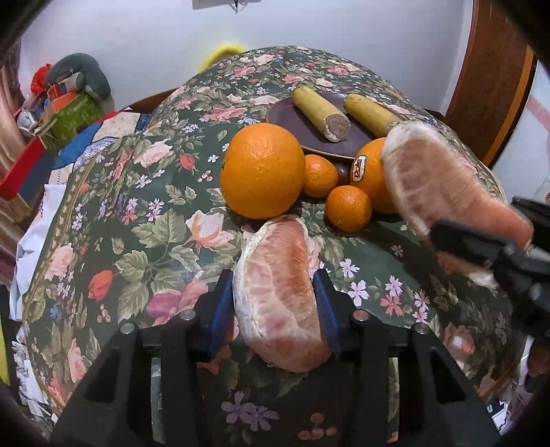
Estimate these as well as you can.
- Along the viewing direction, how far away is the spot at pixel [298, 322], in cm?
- 9.1 centimeters
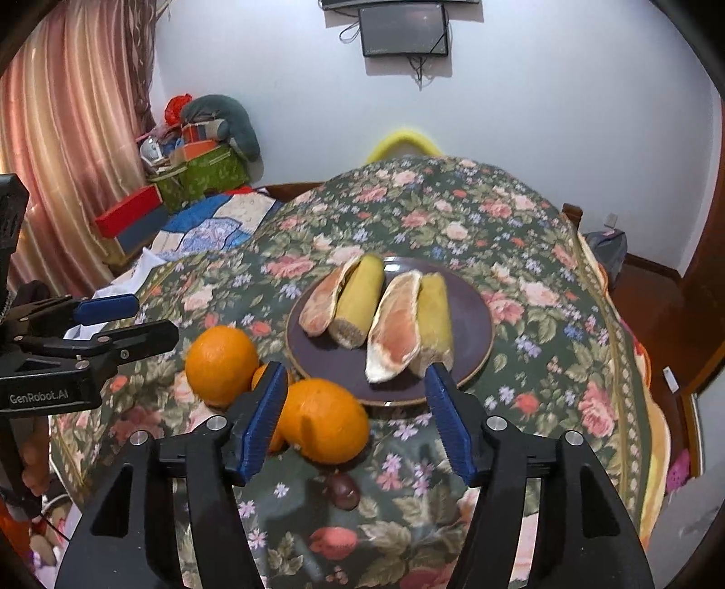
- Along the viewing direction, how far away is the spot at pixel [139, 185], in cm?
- 123.4 centimeters
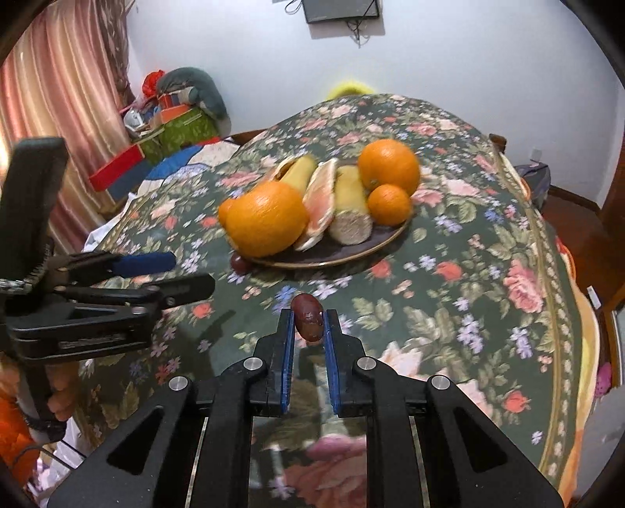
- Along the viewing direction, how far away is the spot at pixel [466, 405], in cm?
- 5.1 centimeters
